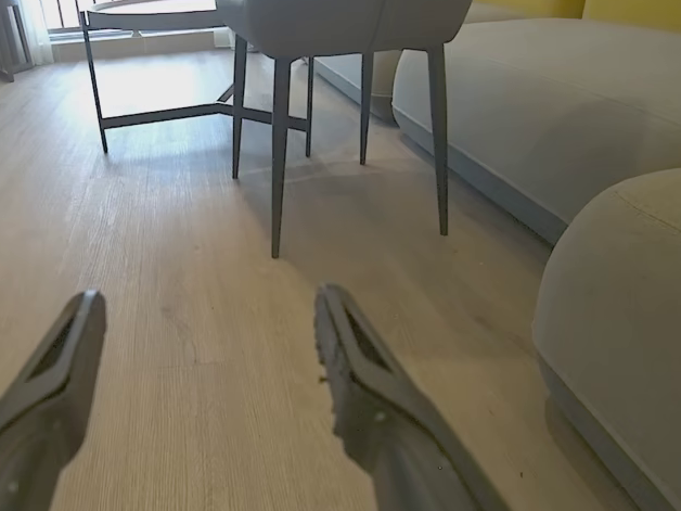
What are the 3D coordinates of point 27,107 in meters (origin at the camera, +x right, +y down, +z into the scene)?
(-1.565, -0.750, 2.389)

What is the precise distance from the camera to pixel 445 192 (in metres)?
1.243

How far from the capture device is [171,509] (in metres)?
0.631

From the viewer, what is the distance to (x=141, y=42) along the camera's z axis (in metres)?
3.522

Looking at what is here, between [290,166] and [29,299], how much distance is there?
2.899 ft

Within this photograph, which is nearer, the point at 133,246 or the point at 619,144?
the point at 619,144

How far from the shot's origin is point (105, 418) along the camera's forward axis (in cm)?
74.5

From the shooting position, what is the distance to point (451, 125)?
4.879 ft

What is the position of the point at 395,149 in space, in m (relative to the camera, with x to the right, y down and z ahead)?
(0.167, -0.344, 1.765)

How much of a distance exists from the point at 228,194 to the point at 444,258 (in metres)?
0.612

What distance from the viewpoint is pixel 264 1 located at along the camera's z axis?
0.950m

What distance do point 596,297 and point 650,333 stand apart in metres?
0.072

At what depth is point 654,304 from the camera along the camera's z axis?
57.6 centimetres

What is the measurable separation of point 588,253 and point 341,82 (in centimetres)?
183.5

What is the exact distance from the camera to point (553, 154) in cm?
112.0

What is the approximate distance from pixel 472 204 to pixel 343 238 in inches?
14.35

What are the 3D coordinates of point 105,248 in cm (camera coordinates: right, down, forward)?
(-55.3, -1.5, 117.6)

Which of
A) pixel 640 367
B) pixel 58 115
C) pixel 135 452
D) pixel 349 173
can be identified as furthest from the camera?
pixel 58 115

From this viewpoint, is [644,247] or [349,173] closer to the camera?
[644,247]

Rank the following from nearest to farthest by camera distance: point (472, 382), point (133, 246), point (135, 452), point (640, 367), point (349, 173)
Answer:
1. point (640, 367)
2. point (135, 452)
3. point (472, 382)
4. point (133, 246)
5. point (349, 173)

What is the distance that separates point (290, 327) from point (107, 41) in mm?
3394

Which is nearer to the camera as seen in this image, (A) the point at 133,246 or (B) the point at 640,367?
(B) the point at 640,367

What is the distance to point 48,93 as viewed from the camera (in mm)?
2634
